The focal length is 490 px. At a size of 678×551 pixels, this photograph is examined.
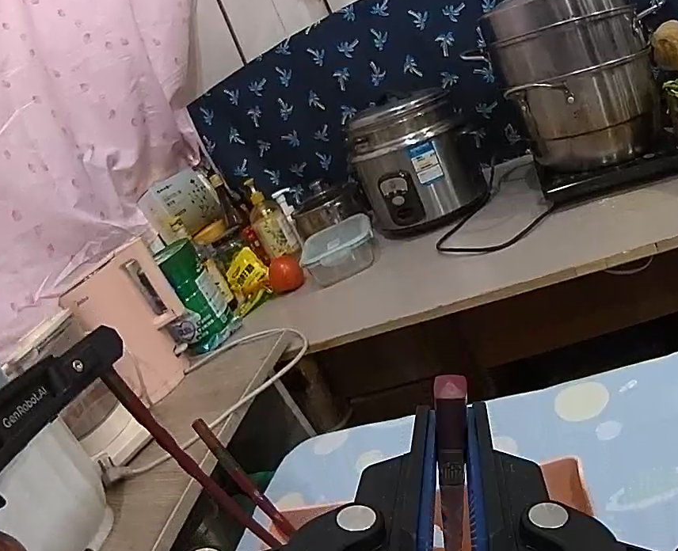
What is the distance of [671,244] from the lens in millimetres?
526

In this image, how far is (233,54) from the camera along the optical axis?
51.02 inches

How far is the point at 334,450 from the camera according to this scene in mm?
553

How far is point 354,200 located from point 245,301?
35.1 centimetres

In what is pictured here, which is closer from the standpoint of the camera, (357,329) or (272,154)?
(357,329)

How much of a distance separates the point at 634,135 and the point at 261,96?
91.1cm

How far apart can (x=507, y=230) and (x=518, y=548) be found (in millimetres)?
770

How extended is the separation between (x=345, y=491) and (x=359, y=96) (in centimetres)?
94.6

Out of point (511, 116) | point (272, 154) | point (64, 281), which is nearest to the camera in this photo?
point (64, 281)

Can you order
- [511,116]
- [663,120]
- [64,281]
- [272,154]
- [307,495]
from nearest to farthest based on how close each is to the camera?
[307,495]
[663,120]
[64,281]
[511,116]
[272,154]

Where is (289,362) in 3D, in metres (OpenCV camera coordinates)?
(-0.079, 0.134, 0.758)

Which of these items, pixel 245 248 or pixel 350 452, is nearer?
pixel 350 452

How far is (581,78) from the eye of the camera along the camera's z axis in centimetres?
65.6

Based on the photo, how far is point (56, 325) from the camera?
626mm

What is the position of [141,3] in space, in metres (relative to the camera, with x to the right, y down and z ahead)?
(-0.558, -0.699, 1.075)

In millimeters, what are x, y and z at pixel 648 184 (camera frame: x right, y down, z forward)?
(505, -162, 692)

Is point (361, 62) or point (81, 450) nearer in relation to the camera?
point (81, 450)

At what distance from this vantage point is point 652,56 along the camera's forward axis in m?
0.715

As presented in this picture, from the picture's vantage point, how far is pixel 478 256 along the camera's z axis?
2.459ft

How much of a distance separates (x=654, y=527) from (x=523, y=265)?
0.443 metres

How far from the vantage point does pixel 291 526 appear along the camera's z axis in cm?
27.2

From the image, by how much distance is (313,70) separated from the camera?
3.794ft

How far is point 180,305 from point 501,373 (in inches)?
23.03
